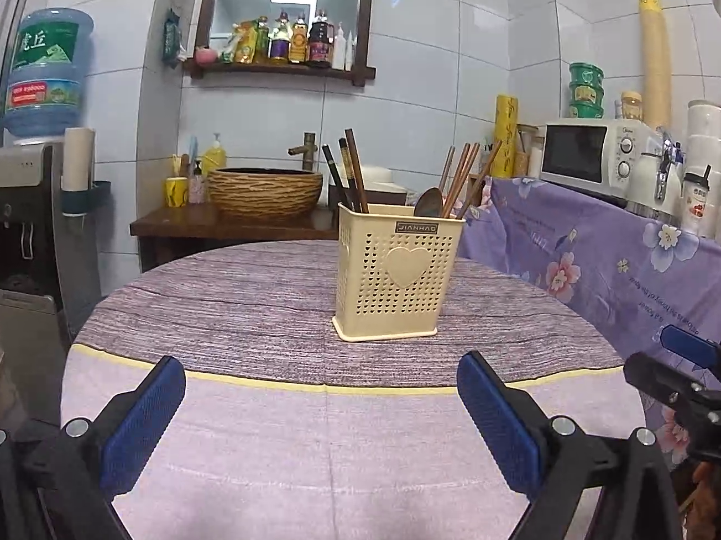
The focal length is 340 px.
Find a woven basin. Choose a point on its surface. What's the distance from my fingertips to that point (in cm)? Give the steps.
Where the fingertips would meet: pixel (320, 348), depth ≈ 13.1 cm
Woven basin: pixel (272, 194), depth ≈ 94.5 cm
Ahead = object depth - fingertip depth = 94.5 - 13.1 = 81.4 cm
Right of the fingertips ≈ -13.8 cm
Down from the fingertips ≈ -22.1 cm
Distance = √(ahead² + right² + down²) = √(81.4² + (-13.8)² + (-22.1)²) = 85.5 cm
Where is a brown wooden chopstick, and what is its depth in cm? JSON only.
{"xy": [361, 199], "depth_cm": 34.6}
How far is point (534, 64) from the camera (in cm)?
108.8
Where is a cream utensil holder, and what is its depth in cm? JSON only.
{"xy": [395, 256], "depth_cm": 36.6}
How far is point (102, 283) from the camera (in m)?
0.99
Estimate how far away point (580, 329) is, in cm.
42.5
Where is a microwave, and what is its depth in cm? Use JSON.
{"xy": [589, 154], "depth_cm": 79.1}
